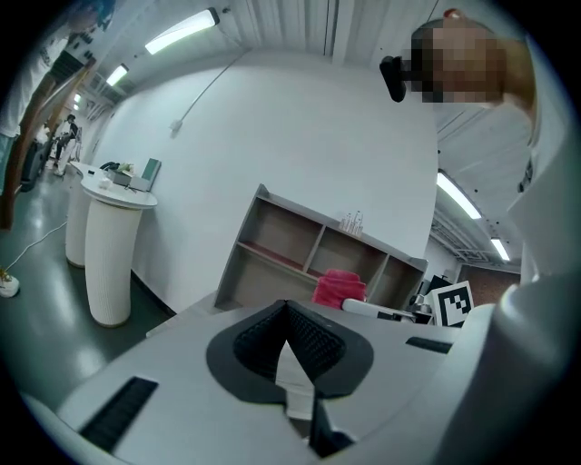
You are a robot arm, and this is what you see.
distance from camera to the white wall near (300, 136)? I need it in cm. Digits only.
69.9
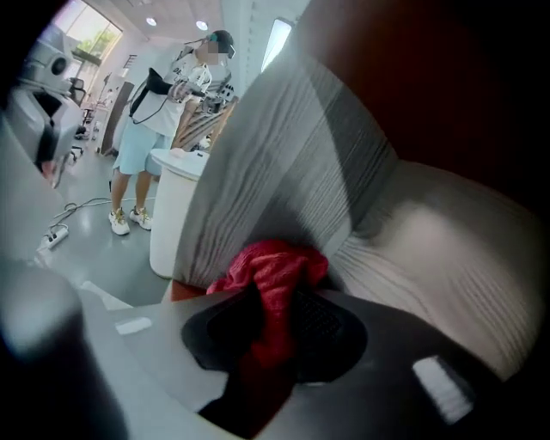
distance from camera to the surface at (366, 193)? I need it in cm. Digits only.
10.1
